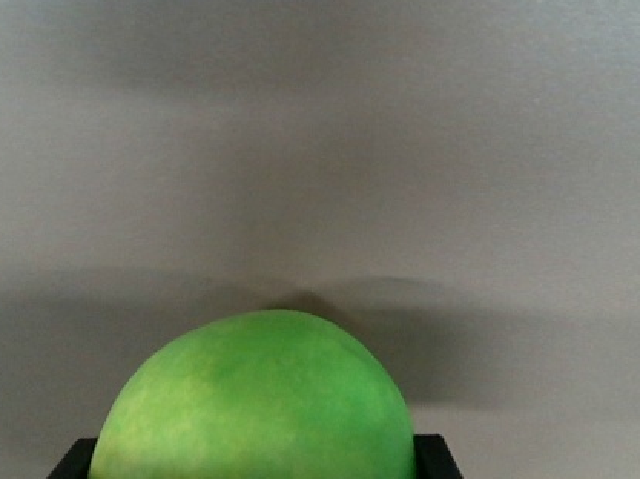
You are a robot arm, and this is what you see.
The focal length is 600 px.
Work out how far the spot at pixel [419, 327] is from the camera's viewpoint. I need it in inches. 6.8 inches or so.
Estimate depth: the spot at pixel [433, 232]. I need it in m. 0.161 meters, roughly.
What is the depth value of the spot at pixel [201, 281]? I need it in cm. Close to 17.5 centimeters.
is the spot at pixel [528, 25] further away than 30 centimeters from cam no
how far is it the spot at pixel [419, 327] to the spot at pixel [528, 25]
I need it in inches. Looks like 3.4 inches.
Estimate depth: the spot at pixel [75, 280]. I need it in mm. Maybe 180 millimeters.
